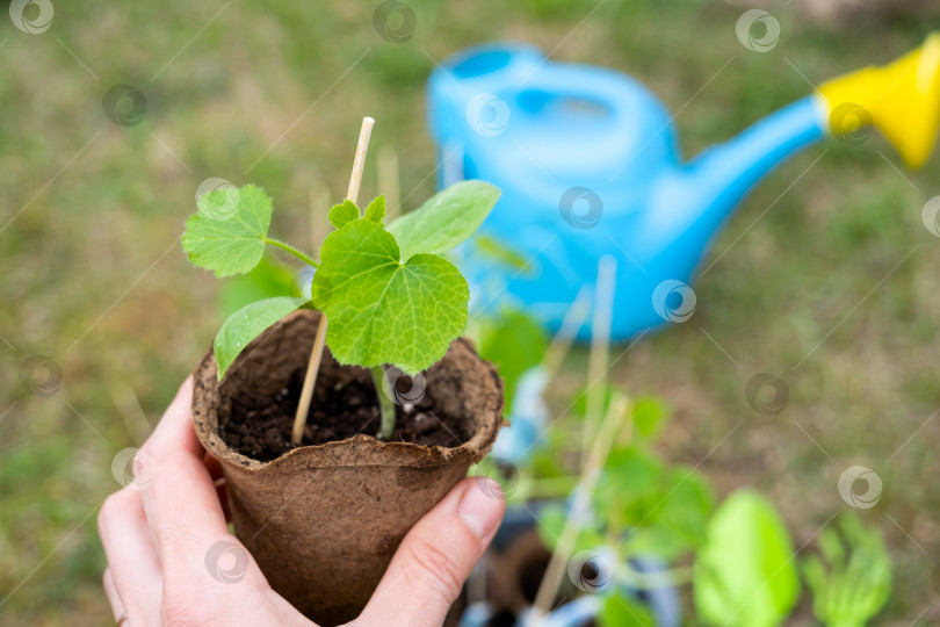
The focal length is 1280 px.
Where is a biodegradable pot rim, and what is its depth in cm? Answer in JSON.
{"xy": [346, 446], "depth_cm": 34.4}
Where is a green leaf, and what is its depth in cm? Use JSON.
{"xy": [387, 300], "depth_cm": 33.3}
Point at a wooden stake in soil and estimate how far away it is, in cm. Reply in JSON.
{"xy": [323, 317], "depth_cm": 35.8}
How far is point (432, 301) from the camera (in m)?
0.33
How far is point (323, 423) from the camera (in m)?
0.39
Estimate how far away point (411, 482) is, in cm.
36.4
